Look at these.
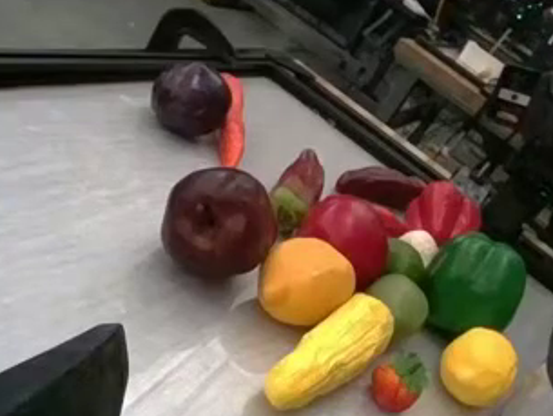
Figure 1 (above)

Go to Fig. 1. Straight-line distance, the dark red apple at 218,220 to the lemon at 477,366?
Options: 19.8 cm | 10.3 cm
19.8 cm
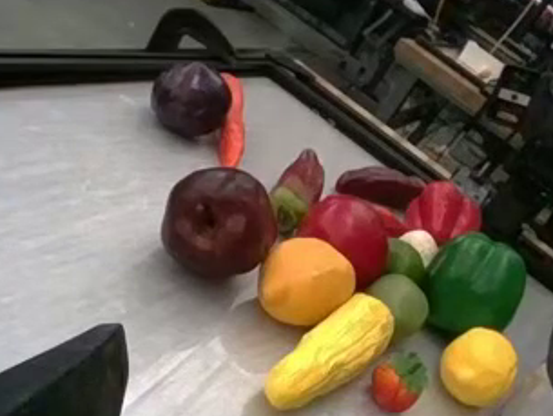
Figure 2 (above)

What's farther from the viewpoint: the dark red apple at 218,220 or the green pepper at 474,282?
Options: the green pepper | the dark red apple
the green pepper
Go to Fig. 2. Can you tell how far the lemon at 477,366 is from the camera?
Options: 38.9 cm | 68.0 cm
38.9 cm
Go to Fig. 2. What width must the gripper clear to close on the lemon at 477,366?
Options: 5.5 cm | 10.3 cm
5.5 cm
